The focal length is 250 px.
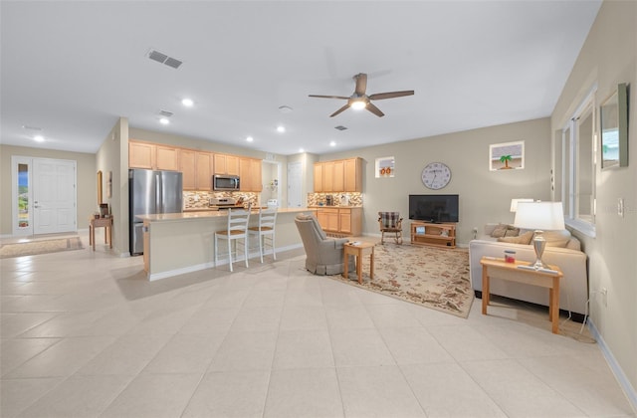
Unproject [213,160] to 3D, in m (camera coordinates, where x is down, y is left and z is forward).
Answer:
(-1.29, 2.80, 6.74)

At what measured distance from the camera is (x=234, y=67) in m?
3.07

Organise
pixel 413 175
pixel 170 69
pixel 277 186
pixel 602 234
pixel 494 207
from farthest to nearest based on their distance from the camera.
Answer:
1. pixel 277 186
2. pixel 413 175
3. pixel 494 207
4. pixel 170 69
5. pixel 602 234

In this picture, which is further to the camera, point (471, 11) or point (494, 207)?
point (494, 207)

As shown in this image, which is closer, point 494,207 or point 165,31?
point 165,31

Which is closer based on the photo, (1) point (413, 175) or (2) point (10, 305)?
(2) point (10, 305)

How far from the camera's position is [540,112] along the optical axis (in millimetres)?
4742

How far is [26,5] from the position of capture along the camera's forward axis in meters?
2.12

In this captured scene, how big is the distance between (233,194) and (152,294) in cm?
466

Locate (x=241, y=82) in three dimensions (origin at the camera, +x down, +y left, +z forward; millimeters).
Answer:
(-1742, 1059, 3463)

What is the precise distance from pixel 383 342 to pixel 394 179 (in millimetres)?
5688

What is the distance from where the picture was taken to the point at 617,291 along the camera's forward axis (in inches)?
69.9

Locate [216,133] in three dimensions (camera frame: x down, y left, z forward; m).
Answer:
(-1.83, 2.49, 6.15)

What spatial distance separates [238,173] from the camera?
7305 millimetres

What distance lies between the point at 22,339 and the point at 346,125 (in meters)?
5.47

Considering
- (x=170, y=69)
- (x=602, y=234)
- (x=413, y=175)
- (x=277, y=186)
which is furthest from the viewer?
(x=277, y=186)

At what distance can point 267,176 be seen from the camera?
9.89 m

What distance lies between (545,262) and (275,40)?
355cm

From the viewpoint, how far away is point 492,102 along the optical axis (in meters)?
4.21

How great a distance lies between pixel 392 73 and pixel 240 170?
5.29 m

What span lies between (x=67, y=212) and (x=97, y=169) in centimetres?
163

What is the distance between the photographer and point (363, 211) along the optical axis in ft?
25.9

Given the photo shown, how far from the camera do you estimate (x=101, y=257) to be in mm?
4977
